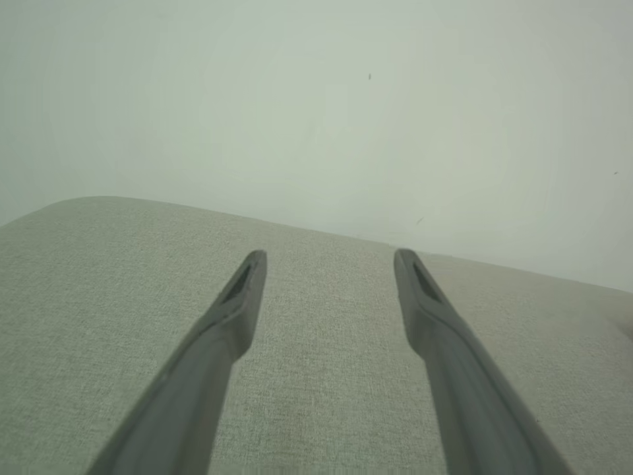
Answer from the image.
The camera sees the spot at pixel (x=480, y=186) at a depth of 0.65 m.
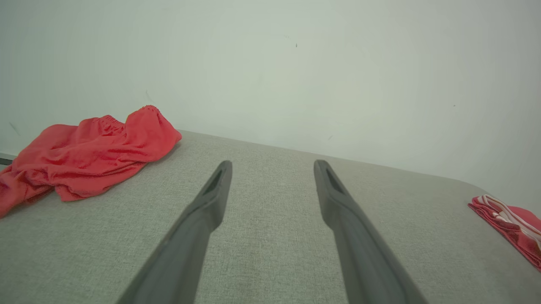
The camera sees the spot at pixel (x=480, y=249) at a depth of 0.30 m.
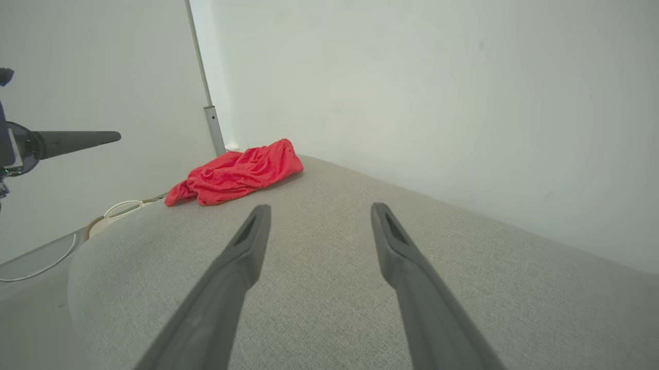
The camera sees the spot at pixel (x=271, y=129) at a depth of 0.99 m.
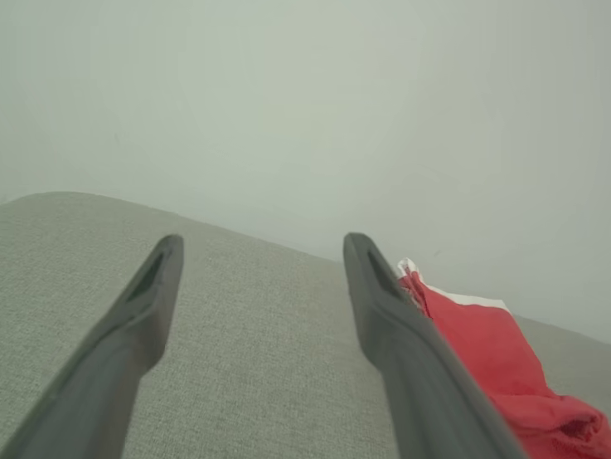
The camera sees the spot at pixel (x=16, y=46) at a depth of 0.61 m.
